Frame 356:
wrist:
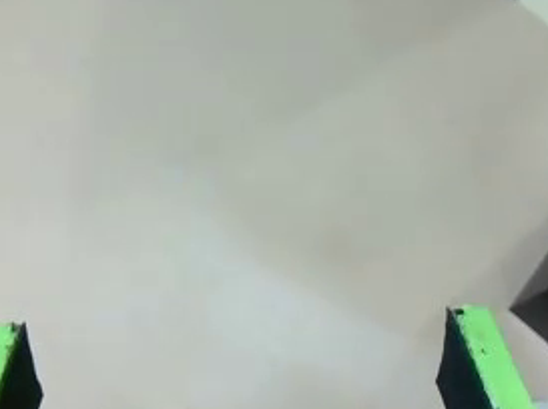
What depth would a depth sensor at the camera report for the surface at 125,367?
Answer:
About 32.4 centimetres.
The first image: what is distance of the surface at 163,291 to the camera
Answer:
About 33.6 centimetres.
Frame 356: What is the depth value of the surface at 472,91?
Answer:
About 38.1 centimetres.
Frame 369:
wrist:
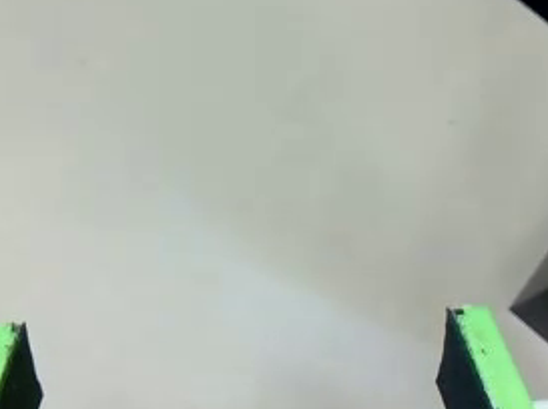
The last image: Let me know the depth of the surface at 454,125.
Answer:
About 37.4 centimetres.
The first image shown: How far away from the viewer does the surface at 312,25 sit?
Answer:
About 38.7 centimetres.
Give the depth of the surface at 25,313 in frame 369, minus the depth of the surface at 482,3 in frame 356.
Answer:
-7.2 centimetres.
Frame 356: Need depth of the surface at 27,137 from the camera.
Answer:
About 35.6 centimetres.
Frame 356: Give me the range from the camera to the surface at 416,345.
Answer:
About 33.6 centimetres.
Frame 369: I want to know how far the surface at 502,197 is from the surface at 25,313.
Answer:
About 24.2 centimetres.
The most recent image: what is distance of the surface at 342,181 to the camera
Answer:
About 35.9 centimetres.
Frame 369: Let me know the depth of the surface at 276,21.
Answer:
About 38.6 centimetres.
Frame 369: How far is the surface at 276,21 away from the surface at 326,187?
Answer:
About 9.8 centimetres.
